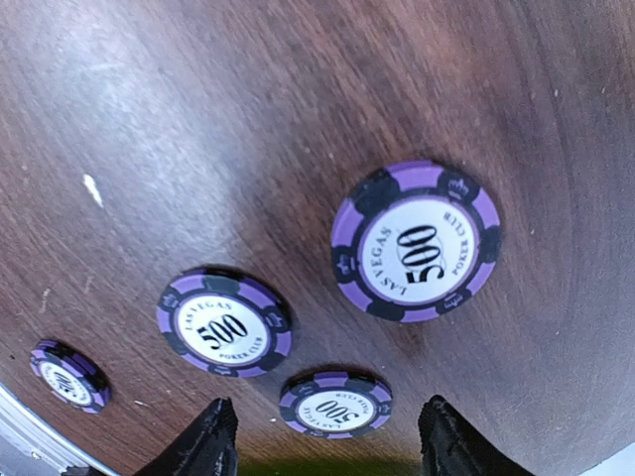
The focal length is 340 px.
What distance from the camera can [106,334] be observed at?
0.097 metres

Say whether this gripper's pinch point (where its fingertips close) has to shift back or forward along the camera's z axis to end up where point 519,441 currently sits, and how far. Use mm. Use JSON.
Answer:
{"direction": "forward", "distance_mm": 41}

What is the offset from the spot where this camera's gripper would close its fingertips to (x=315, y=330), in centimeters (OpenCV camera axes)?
(-0.4, -2.8, 0.0)

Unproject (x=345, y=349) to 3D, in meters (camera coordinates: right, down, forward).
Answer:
(0.007, 0.034, 0.096)

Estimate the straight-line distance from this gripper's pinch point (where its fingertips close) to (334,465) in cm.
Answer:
6.9

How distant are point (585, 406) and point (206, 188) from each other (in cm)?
19.9

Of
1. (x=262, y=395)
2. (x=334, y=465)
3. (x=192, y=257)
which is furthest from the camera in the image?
(x=334, y=465)

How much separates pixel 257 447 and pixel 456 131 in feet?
0.471

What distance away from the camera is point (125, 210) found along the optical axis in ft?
0.249

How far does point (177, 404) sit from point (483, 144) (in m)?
0.136

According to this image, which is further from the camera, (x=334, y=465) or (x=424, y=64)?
(x=334, y=465)

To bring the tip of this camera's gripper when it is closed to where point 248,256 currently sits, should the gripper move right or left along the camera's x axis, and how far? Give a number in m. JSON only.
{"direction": "left", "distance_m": 0.020}

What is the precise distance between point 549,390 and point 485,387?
1.50 inches

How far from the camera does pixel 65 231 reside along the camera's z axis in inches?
3.10

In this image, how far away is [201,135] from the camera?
0.068 metres

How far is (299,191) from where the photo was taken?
74 millimetres

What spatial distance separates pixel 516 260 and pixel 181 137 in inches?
3.54

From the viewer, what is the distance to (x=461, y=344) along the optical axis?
96mm

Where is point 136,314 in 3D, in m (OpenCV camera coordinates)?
(-0.058, 0.025, 0.092)

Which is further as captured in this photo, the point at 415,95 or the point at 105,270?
the point at 105,270

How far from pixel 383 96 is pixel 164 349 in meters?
0.098

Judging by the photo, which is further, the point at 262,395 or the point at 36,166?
the point at 262,395

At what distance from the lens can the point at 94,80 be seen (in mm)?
61

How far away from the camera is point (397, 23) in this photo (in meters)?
0.057

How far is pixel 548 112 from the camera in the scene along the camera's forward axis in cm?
6.3

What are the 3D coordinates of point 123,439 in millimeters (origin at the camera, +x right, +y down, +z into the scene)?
(-107, 110, 136)

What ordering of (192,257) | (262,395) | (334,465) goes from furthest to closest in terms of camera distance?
1. (334,465)
2. (262,395)
3. (192,257)
